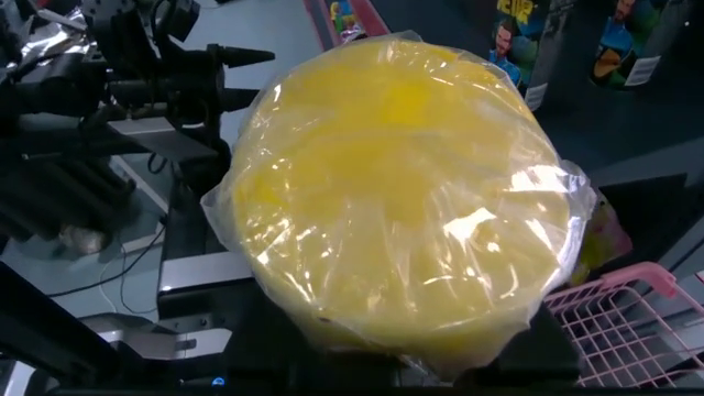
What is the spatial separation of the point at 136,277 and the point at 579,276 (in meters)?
1.574

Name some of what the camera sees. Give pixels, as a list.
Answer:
- yellow plastic-wrapped lid (402, 198)

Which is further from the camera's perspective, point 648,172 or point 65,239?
point 65,239

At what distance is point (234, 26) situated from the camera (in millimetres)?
2562

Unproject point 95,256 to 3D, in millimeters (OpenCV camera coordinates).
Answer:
(-1142, 260, 1600)

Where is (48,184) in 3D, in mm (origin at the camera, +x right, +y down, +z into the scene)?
(-1210, -58, 1434)

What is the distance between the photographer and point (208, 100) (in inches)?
18.45

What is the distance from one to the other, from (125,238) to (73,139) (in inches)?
52.16

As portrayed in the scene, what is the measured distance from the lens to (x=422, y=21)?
57.3 cm

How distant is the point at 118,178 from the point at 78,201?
19.6 centimetres

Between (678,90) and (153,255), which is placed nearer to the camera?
(678,90)

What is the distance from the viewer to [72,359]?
291 mm

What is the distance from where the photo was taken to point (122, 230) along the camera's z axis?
1.640 m

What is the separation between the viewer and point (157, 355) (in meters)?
0.437

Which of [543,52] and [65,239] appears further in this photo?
[65,239]

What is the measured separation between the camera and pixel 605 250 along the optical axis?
567 millimetres

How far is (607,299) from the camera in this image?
1.805ft

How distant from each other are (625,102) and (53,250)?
2142 mm
